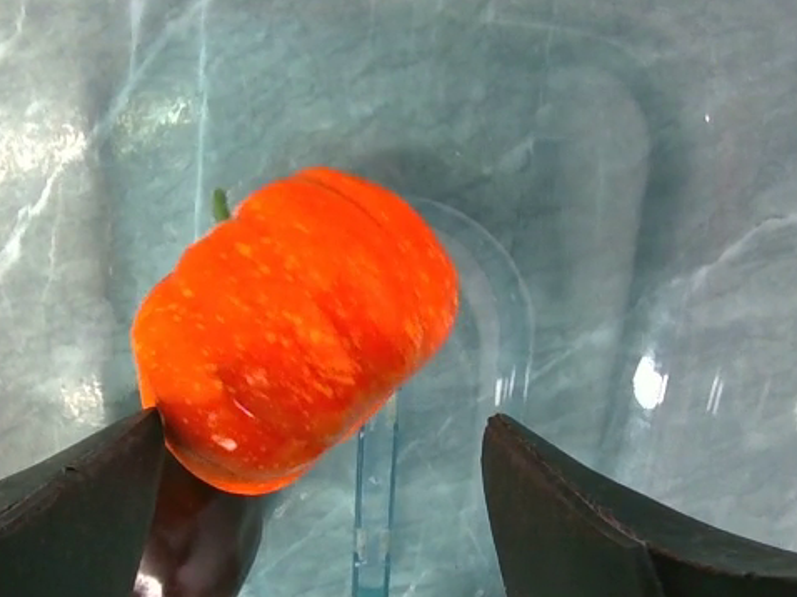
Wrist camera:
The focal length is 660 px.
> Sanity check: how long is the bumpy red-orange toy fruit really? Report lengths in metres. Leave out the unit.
0.073
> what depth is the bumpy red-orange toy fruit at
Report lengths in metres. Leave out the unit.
0.127
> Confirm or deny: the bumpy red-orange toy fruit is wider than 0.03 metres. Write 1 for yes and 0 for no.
1
